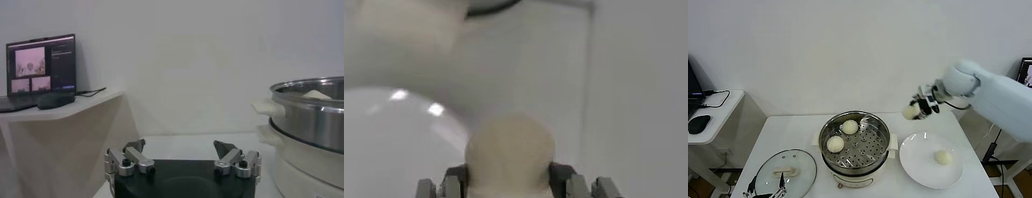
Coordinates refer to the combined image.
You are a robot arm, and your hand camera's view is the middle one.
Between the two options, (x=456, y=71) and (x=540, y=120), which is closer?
(x=456, y=71)

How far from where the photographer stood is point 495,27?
0.501m

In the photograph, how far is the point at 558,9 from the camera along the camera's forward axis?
0.564m

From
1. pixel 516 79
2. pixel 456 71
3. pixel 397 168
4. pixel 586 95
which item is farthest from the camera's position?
pixel 586 95

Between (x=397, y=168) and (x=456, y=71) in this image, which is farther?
(x=456, y=71)

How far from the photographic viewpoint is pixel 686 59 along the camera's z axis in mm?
443

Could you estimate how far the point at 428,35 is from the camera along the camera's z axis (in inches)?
10.10

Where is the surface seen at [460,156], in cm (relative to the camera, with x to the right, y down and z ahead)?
(-8.1, 8.4, 44.0)

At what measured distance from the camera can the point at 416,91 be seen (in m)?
0.432

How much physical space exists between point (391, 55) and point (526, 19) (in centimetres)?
23.6

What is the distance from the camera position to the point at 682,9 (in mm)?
460

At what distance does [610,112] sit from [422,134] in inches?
12.41

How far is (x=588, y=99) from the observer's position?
22.84 inches

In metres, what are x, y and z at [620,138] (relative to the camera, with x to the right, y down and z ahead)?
(0.170, 0.066, 0.514)

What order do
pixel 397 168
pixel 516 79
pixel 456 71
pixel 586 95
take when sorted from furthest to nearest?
pixel 586 95 → pixel 516 79 → pixel 456 71 → pixel 397 168

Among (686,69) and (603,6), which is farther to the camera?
(603,6)

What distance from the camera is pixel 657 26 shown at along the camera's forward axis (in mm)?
487

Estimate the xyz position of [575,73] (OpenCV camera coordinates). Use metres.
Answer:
(0.107, -0.046, 0.573)

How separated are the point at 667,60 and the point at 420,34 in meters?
0.370

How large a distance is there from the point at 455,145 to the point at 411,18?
0.758 feet

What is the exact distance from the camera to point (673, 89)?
451 millimetres

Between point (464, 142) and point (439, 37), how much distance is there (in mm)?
212

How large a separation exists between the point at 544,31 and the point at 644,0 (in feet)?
0.555
